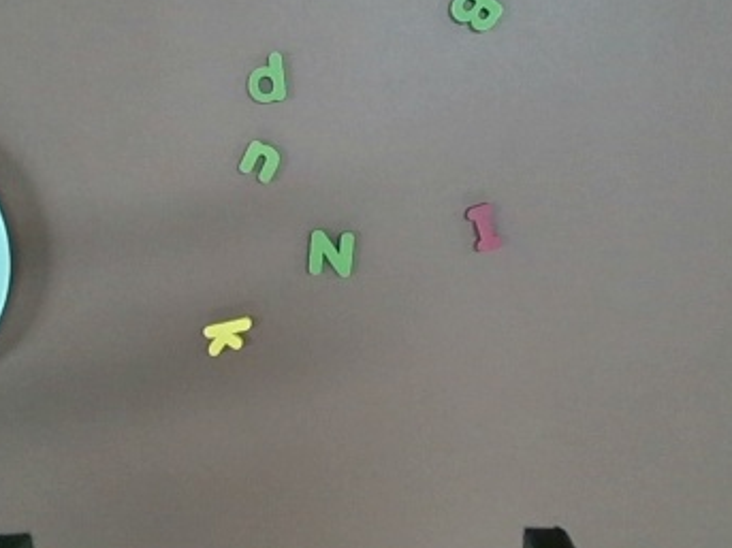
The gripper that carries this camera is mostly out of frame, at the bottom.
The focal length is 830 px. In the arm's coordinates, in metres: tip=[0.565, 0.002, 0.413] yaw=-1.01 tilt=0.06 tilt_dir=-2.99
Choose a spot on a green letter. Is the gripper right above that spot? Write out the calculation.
Green letter: at (323, 250)
Spot straight below the gripper: (327, 228)
Gap right in the picture ≈ -0.003 m
Gap up in the picture ≈ -0.016 m
Picture right, in the arm's axes = (cos(yaw), sin(yaw)) = (cos(-1.01), sin(-1.01)) = (0.532, -0.847)
Picture up, in the arm's axes = (-sin(yaw), cos(yaw)) = (0.847, 0.532)
Move = gap right × picture right + gap up × picture up = -0.003 × (0.532, -0.847) + (-0.016) × (0.847, 0.532) = (-0.015, -0.006) m
New position = tip + move = (0.565, 0.002) + (-0.015, -0.006) = (0.550, -0.004) m
Length of the move = √((-0.015)² + (-0.006)²) = 0.016 m
Lined up (within 0.02 m)? 0.016 < 0.02, so yes
